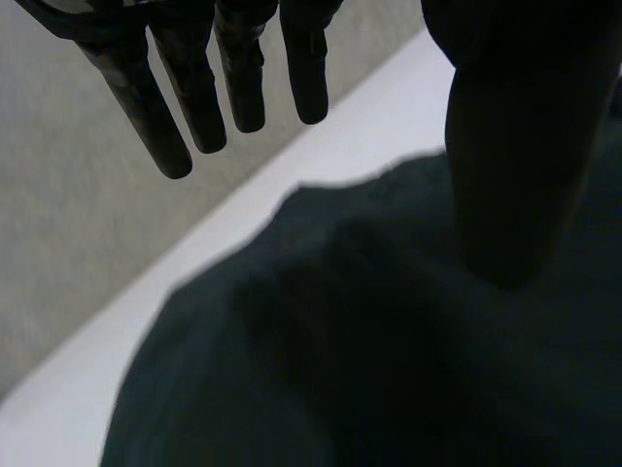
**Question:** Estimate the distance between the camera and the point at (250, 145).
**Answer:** Estimated at 74.9 centimeters.

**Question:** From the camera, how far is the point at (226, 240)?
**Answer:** The depth is 64.1 centimeters.

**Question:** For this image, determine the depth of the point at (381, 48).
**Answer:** Around 83.2 centimeters.

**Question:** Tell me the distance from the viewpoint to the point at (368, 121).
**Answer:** Its depth is about 67.2 centimeters.

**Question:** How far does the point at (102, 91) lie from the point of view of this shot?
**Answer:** I'd say 61.7 centimeters.

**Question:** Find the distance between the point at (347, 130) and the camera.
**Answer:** Somewhere near 68.8 centimeters.

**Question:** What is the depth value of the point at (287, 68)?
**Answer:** The point at (287, 68) sits about 74.4 centimeters away.

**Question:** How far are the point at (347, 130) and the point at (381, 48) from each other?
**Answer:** approx 28.0 centimeters

